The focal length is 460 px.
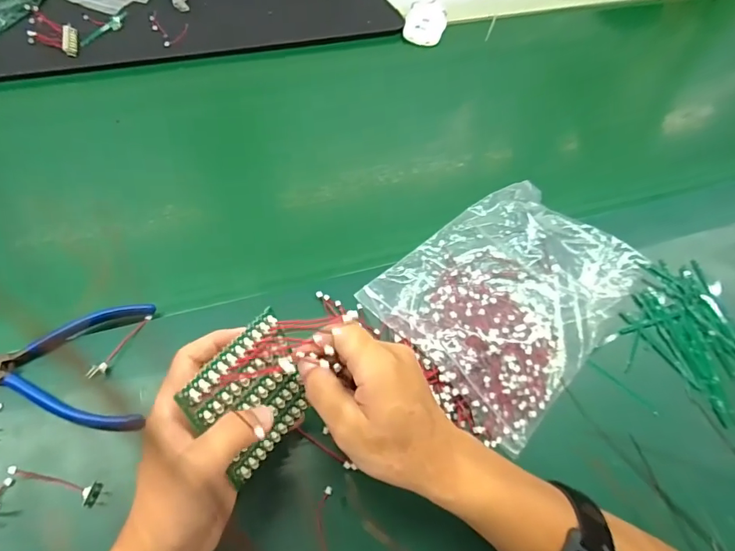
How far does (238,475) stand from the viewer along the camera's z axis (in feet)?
0.933

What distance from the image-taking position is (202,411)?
10.19 inches

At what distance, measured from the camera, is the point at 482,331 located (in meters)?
0.389

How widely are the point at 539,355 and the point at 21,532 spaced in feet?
1.313

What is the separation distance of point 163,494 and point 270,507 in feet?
0.354

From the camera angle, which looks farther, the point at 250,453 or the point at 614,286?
the point at 614,286

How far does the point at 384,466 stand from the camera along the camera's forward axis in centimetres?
26.4

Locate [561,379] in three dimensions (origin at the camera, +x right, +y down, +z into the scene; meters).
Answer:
(0.157, 0.086, 0.391)

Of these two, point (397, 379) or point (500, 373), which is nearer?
point (397, 379)

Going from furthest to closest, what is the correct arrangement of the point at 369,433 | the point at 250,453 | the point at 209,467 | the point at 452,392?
the point at 452,392 → the point at 250,453 → the point at 369,433 → the point at 209,467

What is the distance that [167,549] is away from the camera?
0.221m

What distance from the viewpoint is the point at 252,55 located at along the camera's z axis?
65.3 centimetres

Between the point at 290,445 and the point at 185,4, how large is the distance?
664mm

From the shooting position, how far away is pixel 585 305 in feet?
1.430

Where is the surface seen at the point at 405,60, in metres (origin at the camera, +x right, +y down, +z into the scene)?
(0.053, -0.312, 0.672)

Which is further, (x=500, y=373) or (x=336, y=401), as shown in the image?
(x=500, y=373)

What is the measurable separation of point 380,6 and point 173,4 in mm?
315

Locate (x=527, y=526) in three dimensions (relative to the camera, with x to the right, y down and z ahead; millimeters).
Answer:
(88, 140, 263)

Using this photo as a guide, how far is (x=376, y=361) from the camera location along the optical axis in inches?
10.53

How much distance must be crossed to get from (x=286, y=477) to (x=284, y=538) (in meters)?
0.039

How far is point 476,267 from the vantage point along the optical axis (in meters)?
0.436

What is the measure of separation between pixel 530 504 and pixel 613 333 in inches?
8.43

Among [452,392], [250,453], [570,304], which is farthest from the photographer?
[570,304]
